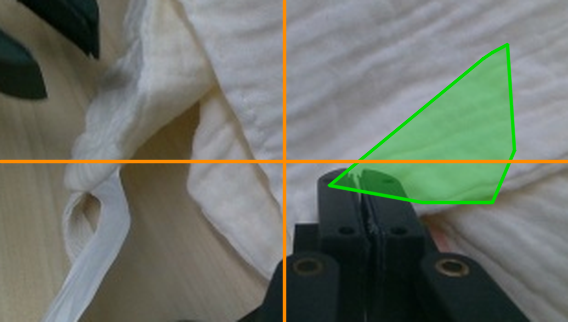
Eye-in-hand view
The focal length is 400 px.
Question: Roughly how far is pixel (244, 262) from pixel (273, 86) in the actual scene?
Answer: Best guess: 2 inches.

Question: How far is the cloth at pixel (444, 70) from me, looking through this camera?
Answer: It's roughly 4 inches from the lens.

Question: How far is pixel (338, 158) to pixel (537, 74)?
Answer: My estimate is 2 inches.

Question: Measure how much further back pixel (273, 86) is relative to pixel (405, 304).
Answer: My estimate is 2 inches.

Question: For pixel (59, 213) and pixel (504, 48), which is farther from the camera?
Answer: I think pixel (59, 213).

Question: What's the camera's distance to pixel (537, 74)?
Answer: Its depth is about 4 inches.

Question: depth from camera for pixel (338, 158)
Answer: It's 4 inches away.

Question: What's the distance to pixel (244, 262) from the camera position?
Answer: Somewhere near 4 inches.

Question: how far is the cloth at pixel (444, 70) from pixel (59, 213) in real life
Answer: My estimate is 5 inches.

